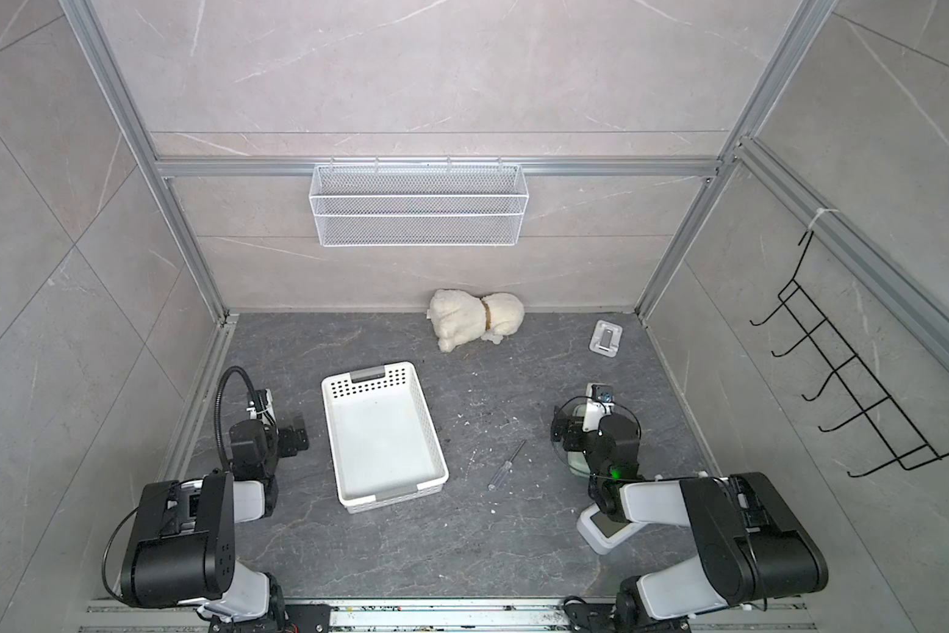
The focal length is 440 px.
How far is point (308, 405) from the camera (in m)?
1.040
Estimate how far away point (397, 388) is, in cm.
104.9
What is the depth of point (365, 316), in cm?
122.7
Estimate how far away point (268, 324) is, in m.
1.211
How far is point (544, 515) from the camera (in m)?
0.881
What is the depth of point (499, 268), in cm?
117.2
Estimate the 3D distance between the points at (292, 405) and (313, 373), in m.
0.098
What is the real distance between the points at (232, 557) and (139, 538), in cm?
9.5
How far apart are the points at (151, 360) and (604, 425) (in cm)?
91.9
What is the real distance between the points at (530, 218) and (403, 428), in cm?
57.6
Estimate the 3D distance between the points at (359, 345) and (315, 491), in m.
0.400
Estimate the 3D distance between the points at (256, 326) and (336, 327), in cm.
22.0
